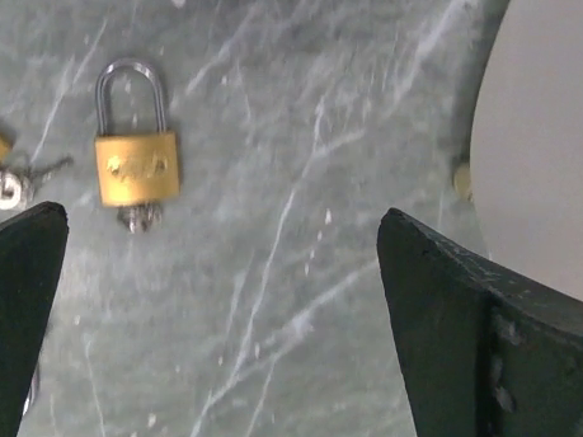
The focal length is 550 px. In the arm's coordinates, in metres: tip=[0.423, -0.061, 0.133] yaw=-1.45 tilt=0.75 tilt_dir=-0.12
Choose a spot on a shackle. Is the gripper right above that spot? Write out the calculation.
Shackle: pixel (122, 65)
Spot straight below the gripper: (179, 151)
Gap right in the image: about -0.024 m
Gap up in the image: about 0.039 m
Image right, in the arm's axes = (cos(yaw), sin(yaw)) = (cos(-1.45), sin(-1.45)) = (0.121, -0.993)
Image up, in the arm's axes = (-sin(yaw), cos(yaw)) = (0.993, 0.121)
Move = gap right * image right + gap up * image up = -0.024 * (0.121, -0.993) + 0.039 * (0.993, 0.121) = (0.036, 0.029) m
Target = tip + move = (0.423, -0.061) + (0.036, 0.029) = (0.459, -0.032) m
Length of the move = sqrt(0.036^2 + 0.029^2) = 0.046 m
Lined up (within 0.02 m)? 0.046 >= 0.02, so no
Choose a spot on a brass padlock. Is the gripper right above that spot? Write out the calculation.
Brass padlock: pixel (134, 156)
Spot straight below the gripper: (179, 151)
Gap right in the image: about -0.020 m
Gap up in the image: about -0.002 m
Image right, in the arm's axes = (cos(yaw), sin(yaw)) = (cos(-1.45), sin(-1.45)) = (0.121, -0.993)
Image up, in the arm's axes = (-sin(yaw), cos(yaw)) = (0.993, 0.121)
Move = gap right * image right + gap up * image up = -0.020 * (0.121, -0.993) + (-0.002) * (0.993, 0.121) = (-0.004, 0.020) m
Target = tip + move = (0.423, -0.061) + (-0.004, 0.020) = (0.419, -0.041) m
Length of the move = sqrt((-0.004)^2 + 0.020^2) = 0.02040 m
Lined up (within 0.02 m)? 0.02040 >= 0.02, so no
